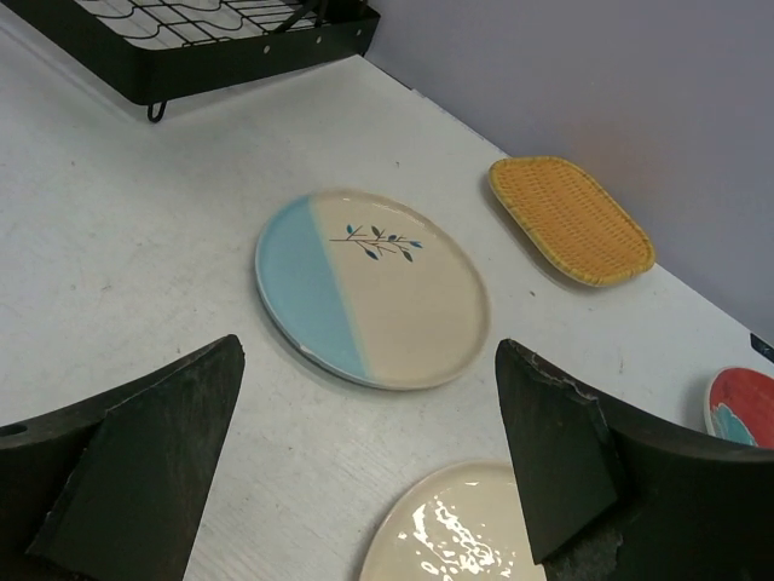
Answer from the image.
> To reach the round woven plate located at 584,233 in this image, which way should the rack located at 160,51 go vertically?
down
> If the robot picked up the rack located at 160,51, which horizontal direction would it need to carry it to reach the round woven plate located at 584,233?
right
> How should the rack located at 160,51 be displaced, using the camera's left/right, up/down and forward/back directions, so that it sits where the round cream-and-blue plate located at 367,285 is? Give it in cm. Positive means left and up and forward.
(-16.8, -19.0, 1.4)
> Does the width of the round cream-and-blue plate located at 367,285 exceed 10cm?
yes
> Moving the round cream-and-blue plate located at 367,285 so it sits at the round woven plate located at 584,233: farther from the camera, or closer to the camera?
farther
